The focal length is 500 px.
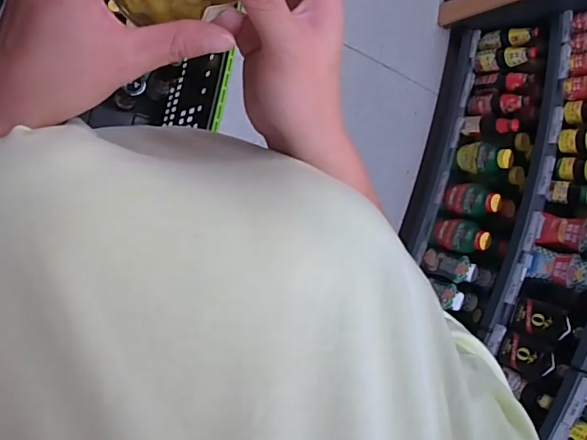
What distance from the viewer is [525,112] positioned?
147.5 centimetres

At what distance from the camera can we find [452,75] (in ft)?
5.564

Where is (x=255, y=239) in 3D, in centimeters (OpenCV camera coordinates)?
(-1.5, 0.8, 19.9)

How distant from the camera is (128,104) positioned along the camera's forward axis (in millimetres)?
1174

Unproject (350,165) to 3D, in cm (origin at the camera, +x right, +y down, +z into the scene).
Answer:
(3.4, -3.1, 29.5)

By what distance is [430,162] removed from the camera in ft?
5.566

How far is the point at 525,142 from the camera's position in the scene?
4.932 feet

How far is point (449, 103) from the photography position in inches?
66.58

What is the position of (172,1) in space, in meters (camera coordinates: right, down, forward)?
(-0.055, -0.106, 0.222)

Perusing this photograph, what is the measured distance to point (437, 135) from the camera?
1698 millimetres

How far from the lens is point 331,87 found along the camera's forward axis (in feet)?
0.864

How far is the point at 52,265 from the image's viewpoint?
0.160 m
